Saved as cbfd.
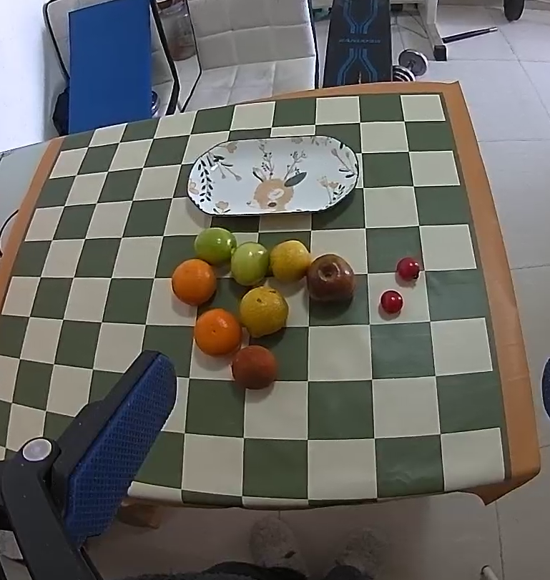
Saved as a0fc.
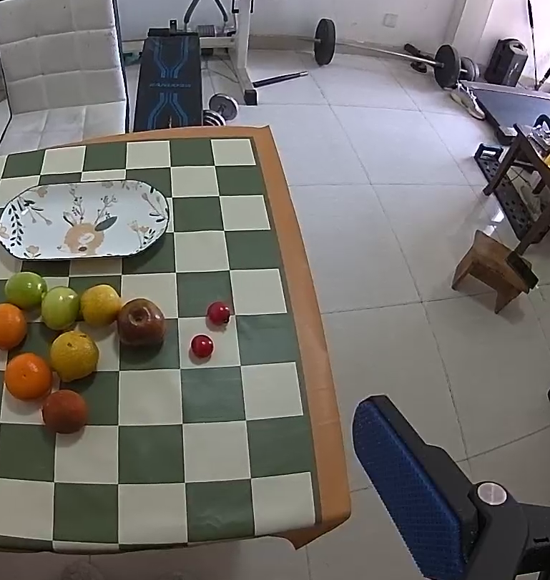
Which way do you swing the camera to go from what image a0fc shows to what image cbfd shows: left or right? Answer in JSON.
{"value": "left"}
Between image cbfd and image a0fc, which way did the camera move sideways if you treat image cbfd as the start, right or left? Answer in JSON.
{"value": "right"}
